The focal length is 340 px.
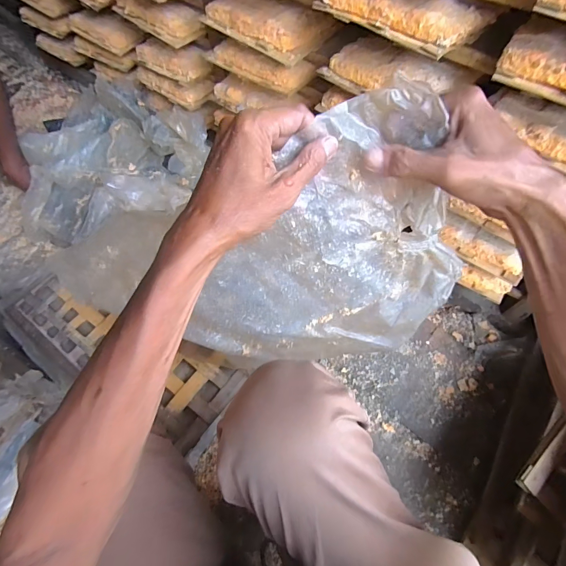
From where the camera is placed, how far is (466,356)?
2.665 feet

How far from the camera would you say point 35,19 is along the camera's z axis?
3.577ft

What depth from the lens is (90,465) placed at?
242 millimetres

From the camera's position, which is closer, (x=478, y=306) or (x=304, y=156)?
(x=304, y=156)

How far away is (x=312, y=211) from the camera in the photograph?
322 millimetres

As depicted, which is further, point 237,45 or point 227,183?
point 237,45

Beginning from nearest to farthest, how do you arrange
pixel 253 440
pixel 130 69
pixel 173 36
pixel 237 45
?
pixel 253 440 < pixel 237 45 < pixel 173 36 < pixel 130 69

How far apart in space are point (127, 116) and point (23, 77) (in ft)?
2.234

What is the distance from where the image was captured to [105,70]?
3.515 ft

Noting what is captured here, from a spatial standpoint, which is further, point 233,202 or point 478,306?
point 478,306

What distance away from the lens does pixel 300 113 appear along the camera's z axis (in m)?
0.271

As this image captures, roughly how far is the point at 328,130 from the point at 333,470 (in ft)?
0.874

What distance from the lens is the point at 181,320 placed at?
10.86 inches

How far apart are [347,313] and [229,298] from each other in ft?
0.544

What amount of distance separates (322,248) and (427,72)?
43.0cm

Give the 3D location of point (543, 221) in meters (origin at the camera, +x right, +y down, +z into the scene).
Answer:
(0.201, -0.047, 0.263)

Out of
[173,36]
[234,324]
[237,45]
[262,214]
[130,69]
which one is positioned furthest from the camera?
[130,69]

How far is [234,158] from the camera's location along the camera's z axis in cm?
25.3

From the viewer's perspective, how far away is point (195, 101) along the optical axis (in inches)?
35.79

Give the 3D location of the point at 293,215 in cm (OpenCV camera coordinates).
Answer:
(1.0, -6.3, 32.4)

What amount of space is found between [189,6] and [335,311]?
789 millimetres

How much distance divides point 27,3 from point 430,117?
1.380 meters

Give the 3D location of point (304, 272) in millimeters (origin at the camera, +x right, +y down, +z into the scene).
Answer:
(26, -11, 416)
